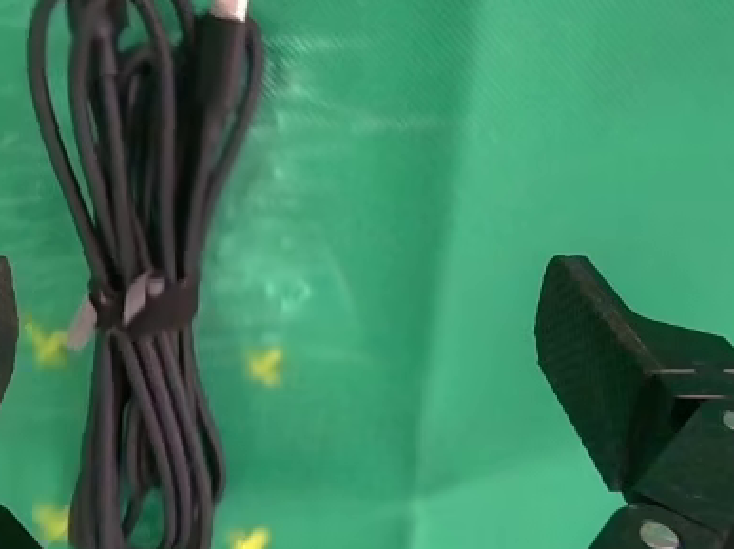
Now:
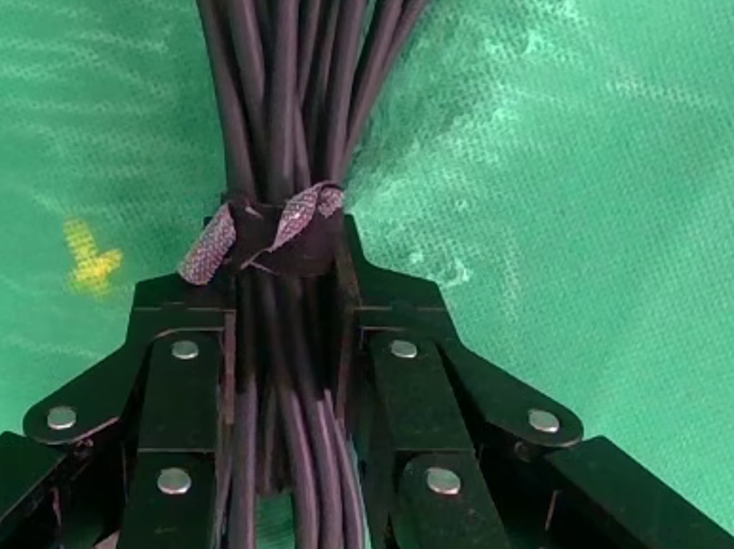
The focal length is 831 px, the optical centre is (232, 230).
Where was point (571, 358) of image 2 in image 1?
[400, 326]
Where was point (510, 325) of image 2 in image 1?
[347, 315]
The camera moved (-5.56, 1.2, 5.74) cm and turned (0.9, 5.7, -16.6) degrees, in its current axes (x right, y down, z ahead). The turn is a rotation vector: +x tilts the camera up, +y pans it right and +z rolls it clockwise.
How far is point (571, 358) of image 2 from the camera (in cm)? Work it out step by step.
Match in image 1: (400, 326)
Lens distortion: small
Without the rotation = (400, 326) rotated by (-0.9, -5.7, 16.6) degrees = (281, 369)
Parallax in x = 281 - 571 = -290 px
Pixels from centre = 281 - 232 = 49 px
Depth = (focal length × move right - pixels from centre × move ahead) / parallax = (831 × (-5.56) - 49 × 5.74) / (-290) = (-4620.36 - 281.26) / (-290) = -4901.62 / (-290) = 16.9 cm
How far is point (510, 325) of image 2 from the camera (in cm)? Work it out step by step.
Match in image 1: (347, 315)
Lens distortion: small
Without the rotation = (347, 315) rotated by (-0.9, -5.7, 16.6) degrees = (234, 345)
Parallax in x = 234 - 510 = -276 px
Pixels from centre = 234 - 232 = 2 px
Depth = (focal length × move right - pixels from centre × move ahead) / parallax = (831 × (-5.56) - 2 × 5.74) / (-276) = (-4620.36 - 11.48) / (-276) = -4631.84 / (-276) = 16.8 cm
